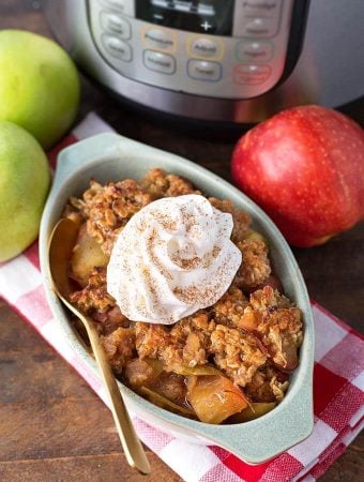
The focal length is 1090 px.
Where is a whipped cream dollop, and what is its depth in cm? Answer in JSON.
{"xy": [172, 259], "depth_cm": 58.5}
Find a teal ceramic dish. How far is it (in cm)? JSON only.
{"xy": [284, 262], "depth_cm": 61.3}
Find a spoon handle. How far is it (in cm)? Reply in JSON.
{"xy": [118, 405], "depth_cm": 55.1}
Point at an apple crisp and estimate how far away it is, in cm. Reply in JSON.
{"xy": [201, 342], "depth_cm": 57.9}
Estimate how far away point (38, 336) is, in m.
0.66
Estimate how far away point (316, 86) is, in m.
0.68
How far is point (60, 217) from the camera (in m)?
0.64
